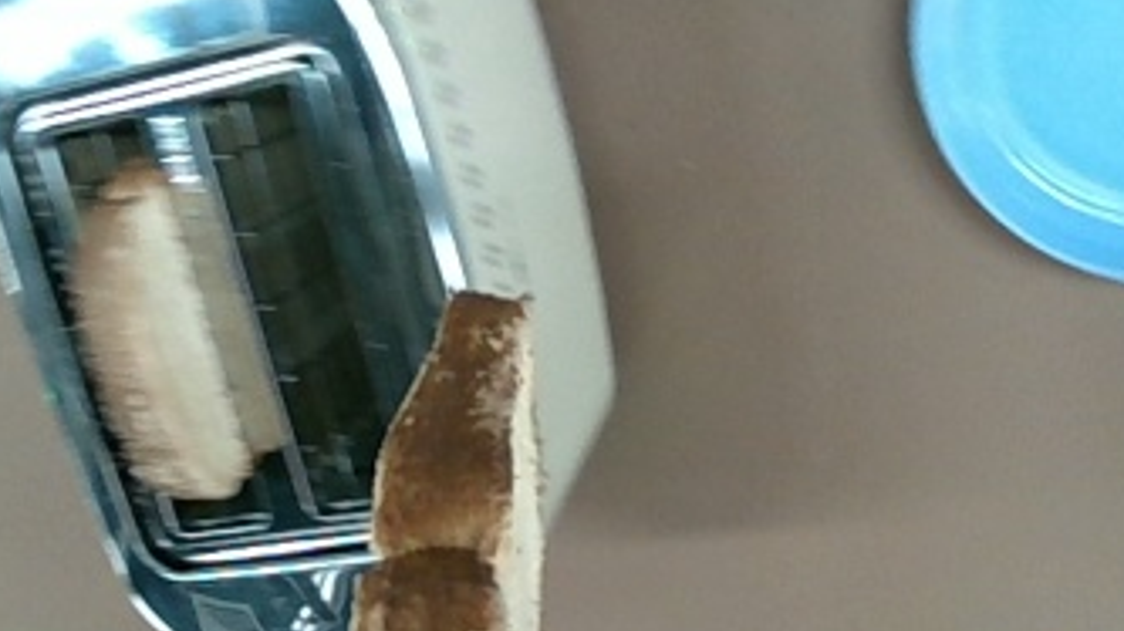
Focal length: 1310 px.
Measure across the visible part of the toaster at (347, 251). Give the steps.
Real size ~ 20.9 cm
Edge pixels: (33, 341), (578, 186)
Size in pixels = sqrt((578 - 33)**2 + (341 - 186)**2) = 567 px
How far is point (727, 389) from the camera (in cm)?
57.2
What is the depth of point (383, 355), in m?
0.405
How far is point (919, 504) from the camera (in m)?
0.569
